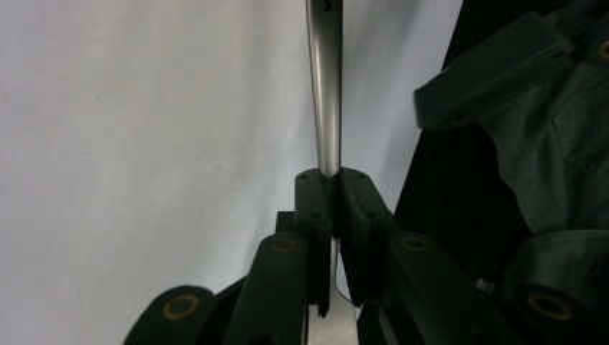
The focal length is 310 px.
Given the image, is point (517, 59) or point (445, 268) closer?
point (445, 268)

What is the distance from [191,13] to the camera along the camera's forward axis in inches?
5.30

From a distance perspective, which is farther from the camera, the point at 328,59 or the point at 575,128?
the point at 575,128

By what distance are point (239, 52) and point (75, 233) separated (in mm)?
105

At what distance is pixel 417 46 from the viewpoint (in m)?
0.156

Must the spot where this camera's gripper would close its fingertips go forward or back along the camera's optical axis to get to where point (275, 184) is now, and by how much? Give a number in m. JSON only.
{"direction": "forward", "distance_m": 0.032}

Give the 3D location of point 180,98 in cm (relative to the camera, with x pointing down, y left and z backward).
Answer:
(-3.3, 5.4, -13.6)

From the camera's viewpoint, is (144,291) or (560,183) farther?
(560,183)

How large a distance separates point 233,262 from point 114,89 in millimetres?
91

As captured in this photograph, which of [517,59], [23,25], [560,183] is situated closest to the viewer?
[517,59]

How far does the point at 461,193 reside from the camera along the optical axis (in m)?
0.226

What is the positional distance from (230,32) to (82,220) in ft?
0.338

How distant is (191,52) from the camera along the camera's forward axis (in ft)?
0.445

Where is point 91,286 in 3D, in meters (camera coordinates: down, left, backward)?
(0.049, 0.092, -0.133)

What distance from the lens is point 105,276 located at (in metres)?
0.134

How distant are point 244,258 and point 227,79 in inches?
3.22

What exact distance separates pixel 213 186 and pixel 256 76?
53 millimetres

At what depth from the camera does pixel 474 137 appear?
22.3 cm

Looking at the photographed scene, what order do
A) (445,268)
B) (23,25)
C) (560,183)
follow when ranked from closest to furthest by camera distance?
1. (445,268)
2. (23,25)
3. (560,183)

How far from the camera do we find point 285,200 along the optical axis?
5.80 inches

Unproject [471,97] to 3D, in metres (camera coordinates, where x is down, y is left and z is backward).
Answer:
(-0.023, -0.050, -0.092)

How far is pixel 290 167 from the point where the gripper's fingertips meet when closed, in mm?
38

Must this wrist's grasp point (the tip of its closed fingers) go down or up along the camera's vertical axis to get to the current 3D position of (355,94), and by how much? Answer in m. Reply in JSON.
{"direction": "up", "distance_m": 0.046}

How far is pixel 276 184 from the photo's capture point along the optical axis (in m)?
0.146

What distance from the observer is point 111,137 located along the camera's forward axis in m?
0.131

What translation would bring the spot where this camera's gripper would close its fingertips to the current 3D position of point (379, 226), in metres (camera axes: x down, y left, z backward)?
(0.004, -0.007, 0.044)

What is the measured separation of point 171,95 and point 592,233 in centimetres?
26.4
